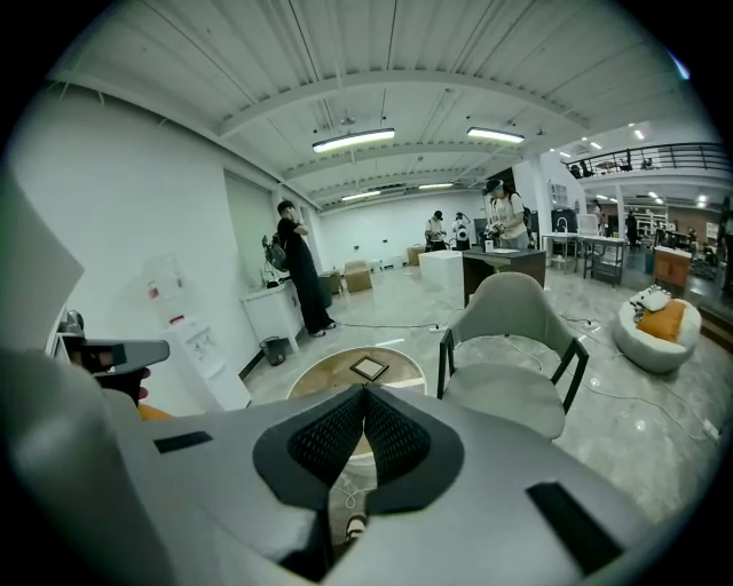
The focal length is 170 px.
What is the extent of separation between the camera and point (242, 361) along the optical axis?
1.582 m

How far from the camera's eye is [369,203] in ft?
16.137

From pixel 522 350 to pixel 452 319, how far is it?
859 millimetres

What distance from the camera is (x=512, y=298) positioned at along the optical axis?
2.041 feet

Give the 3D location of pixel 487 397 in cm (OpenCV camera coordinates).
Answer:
(42.0, 34.4, 48.8)

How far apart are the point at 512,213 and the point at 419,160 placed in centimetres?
327.7

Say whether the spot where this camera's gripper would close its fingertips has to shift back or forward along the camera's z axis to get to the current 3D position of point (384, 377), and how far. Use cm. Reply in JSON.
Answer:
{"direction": "forward", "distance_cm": 62.3}

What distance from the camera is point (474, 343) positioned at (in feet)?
4.668

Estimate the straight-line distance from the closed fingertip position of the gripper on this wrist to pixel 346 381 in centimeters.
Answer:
72.1

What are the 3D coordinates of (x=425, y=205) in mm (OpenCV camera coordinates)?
(1864, -3031, 5022)

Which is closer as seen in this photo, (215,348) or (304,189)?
(215,348)

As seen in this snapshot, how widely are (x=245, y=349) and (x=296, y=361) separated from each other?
23.71 inches

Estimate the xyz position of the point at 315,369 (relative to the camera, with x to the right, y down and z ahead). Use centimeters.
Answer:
(-27.4, 36.8, 86.1)

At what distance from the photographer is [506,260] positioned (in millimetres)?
1204

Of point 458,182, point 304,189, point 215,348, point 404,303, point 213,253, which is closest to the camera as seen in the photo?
point 215,348

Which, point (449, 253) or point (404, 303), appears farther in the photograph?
point (449, 253)

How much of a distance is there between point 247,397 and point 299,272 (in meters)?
1.413

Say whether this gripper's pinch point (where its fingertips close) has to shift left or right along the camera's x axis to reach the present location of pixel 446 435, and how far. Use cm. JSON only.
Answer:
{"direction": "right", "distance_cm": 3.6}

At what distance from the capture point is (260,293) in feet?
5.680

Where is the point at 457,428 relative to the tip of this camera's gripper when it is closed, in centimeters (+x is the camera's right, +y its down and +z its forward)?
(4.3, -0.2, -5.2)

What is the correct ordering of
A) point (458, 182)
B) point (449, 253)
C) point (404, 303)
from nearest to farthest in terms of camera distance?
point (404, 303) → point (449, 253) → point (458, 182)

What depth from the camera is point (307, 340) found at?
2.184m

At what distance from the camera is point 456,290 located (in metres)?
2.817

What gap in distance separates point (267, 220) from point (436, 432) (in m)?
3.685

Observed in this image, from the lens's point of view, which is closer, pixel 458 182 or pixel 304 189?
pixel 304 189

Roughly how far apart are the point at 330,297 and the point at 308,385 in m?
2.766

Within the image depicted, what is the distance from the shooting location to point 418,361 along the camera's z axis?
140.7 cm
